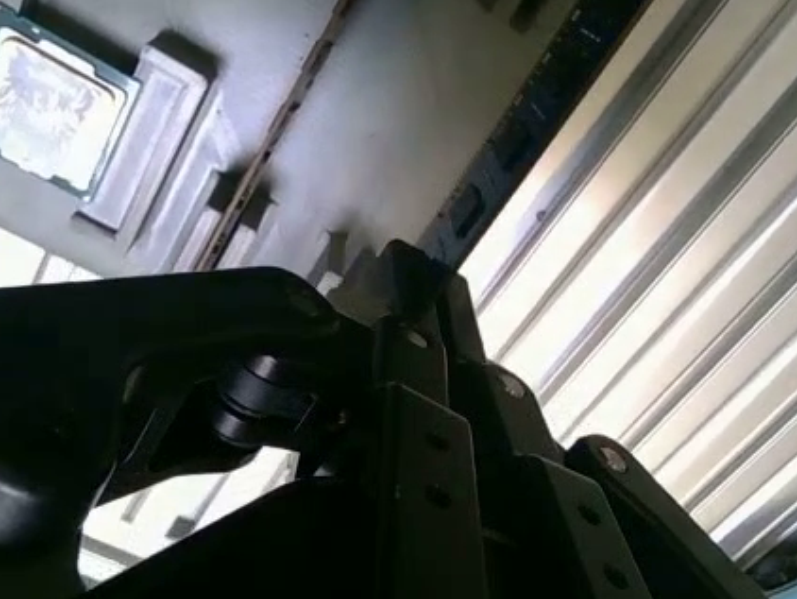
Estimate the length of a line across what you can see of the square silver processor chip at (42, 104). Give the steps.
Actual span ≈ 3.5 cm
Opposite edges: (13, 164), (71, 47)
Span in pixels = √((71 − 13)² + (164 − 47)²) = 131 px
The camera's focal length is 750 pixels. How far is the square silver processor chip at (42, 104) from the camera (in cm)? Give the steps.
Depth = focal length × actual span ÷ span in pixels = 750 × 3.5 ÷ 131 = 20.0 cm
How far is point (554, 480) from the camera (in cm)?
9.2
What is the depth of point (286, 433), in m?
0.108
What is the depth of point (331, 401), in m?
0.110
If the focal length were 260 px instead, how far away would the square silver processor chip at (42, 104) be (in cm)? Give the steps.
Depth = focal length × actual span ÷ span in pixels = 260 × 3.5 ÷ 131 = 6.9 cm
